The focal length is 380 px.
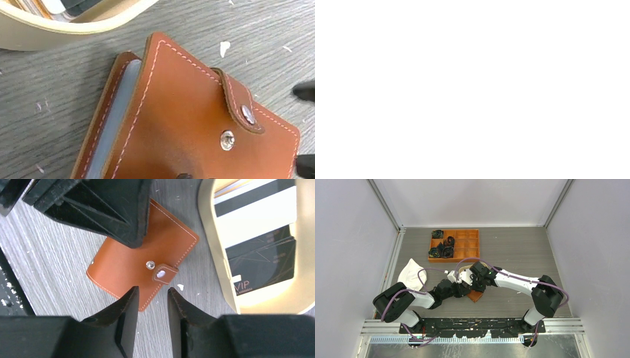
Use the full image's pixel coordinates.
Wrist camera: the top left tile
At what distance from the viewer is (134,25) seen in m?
0.17

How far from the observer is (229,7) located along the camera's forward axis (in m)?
0.21

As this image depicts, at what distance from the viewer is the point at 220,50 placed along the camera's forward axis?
0.671 ft

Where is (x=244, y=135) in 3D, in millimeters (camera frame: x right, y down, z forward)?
(39, 21, 166)

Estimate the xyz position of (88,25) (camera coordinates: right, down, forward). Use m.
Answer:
(-0.017, -0.016, 0.104)

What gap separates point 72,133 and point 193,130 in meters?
0.05

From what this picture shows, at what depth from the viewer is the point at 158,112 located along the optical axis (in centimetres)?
13.9

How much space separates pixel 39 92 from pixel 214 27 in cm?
10.1

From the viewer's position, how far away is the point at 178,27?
187 millimetres

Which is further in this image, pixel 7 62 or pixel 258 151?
pixel 258 151

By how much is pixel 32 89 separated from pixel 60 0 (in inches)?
1.28

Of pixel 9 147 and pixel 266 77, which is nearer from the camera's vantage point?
pixel 9 147

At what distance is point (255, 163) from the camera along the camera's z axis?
0.554 feet

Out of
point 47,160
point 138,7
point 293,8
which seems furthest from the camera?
point 293,8

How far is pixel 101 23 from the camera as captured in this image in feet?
0.35

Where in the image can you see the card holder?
(181, 132)

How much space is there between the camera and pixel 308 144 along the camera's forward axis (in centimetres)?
25.8

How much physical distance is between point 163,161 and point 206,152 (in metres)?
0.02
